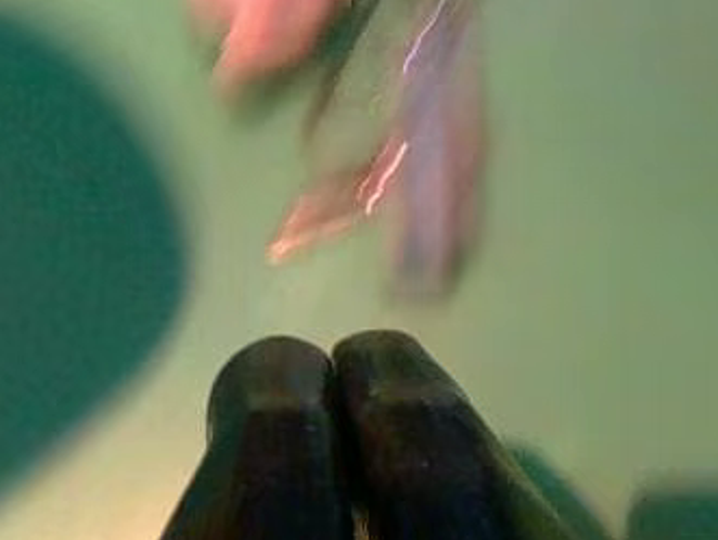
**Tell which is farther away: the surface at x=478, y=261 or the surface at x=163, y=33.**
surface at x=163, y=33

**What's the distance between the surface at x=239, y=135 and the surface at x=478, y=261? Use cm. A rough figure will do.**
6

**distance from camera to the surface at x=148, y=187? Use cm. A rough figure will do.**
19

**What's the camera's distance to the surface at x=239, y=135? Use cm. A rough figure will do.**
19

